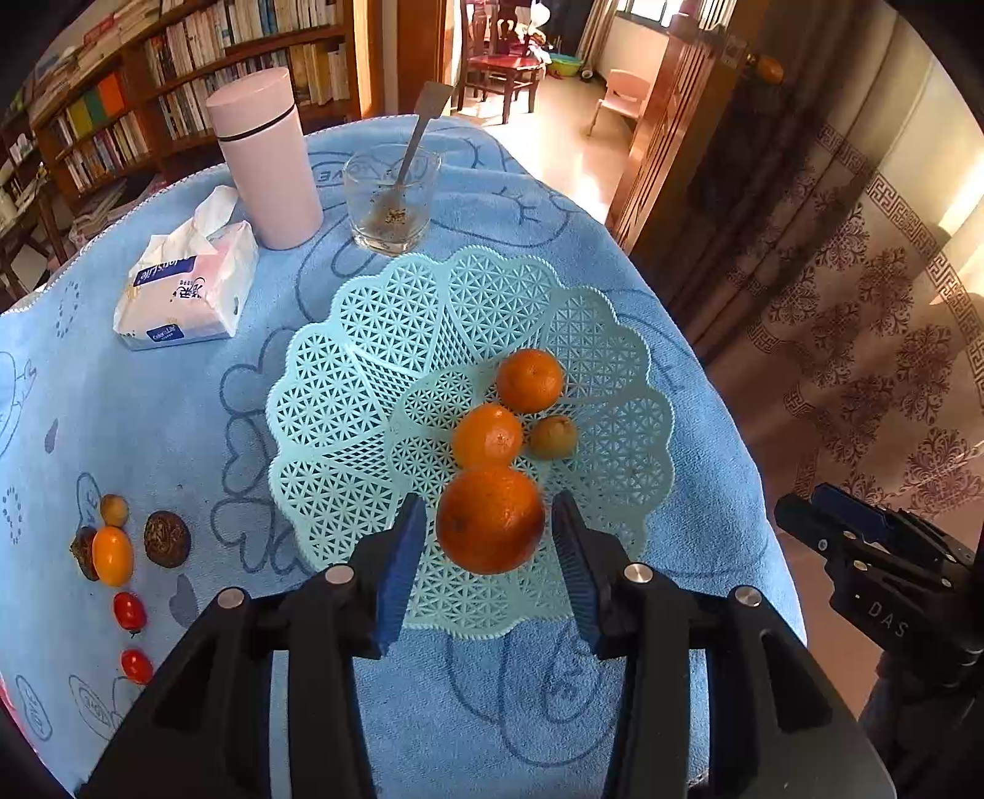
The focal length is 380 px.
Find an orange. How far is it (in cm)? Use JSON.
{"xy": [490, 511], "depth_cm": 10.4}
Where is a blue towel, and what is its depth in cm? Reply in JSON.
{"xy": [514, 714], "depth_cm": 16.7}
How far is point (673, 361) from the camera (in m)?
0.243
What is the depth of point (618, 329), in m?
0.216
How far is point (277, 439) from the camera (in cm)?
17.0
